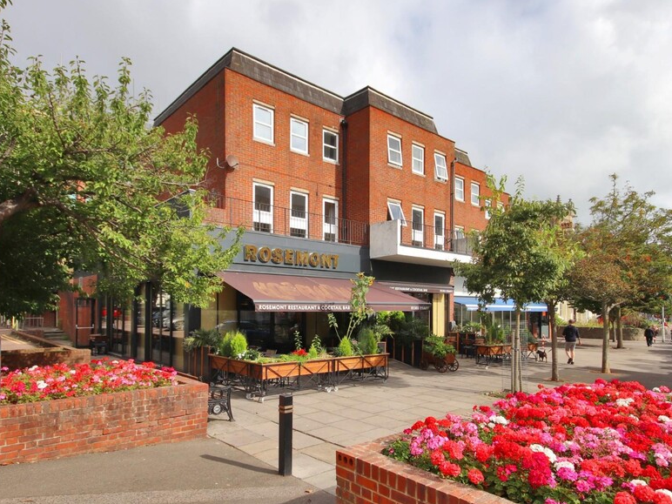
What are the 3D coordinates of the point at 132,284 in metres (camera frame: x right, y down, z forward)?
(-4.05, 0.64, 9.55)

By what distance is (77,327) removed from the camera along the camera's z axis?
21.6 m

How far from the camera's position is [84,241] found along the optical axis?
28.5 ft

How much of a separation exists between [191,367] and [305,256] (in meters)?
5.13

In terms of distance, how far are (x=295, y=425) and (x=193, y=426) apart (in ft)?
6.14

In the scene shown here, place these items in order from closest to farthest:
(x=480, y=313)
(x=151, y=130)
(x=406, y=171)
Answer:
(x=151, y=130) → (x=480, y=313) → (x=406, y=171)

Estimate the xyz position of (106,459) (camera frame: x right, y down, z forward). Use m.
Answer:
(-2.96, 2.67, 6.16)

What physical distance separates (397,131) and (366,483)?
17993mm

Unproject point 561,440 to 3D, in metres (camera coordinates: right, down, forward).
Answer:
(1.82, 1.52, 3.87)

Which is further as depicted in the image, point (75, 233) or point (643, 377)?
point (643, 377)

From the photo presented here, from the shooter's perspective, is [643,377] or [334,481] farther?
[643,377]

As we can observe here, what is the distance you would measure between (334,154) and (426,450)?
16.5 m

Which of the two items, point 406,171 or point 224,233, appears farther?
point 406,171

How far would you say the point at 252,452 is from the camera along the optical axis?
22.1 ft

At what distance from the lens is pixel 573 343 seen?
736 inches

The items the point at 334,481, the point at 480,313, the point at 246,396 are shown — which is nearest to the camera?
the point at 334,481

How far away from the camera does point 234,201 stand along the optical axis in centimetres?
1542

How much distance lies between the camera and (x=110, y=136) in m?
6.99

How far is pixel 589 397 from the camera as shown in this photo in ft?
19.2

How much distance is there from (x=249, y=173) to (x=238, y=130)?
1454mm

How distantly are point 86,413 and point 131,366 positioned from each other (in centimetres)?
146

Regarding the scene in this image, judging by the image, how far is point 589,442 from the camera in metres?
3.82

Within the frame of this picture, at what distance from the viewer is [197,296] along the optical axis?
856cm
